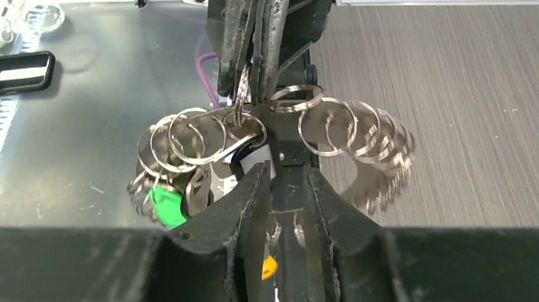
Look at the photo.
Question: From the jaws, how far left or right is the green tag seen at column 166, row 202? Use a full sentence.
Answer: Taken left-right from the claw, the green tag seen at column 166, row 202 is located 5.8cm to the left.

